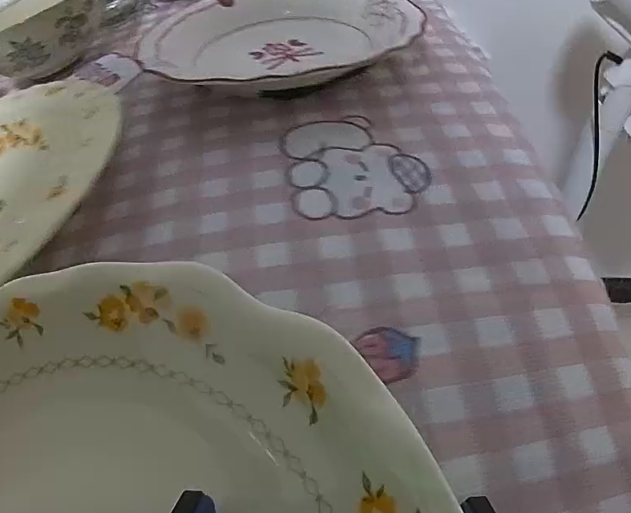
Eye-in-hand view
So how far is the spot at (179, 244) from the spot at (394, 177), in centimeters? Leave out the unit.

9.8

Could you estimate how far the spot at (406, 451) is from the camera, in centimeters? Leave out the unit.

8.9

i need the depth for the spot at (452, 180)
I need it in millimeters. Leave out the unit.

218

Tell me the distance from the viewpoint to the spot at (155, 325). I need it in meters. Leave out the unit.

0.131

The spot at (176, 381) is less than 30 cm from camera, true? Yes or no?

yes

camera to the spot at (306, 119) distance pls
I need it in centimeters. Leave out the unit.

25.8

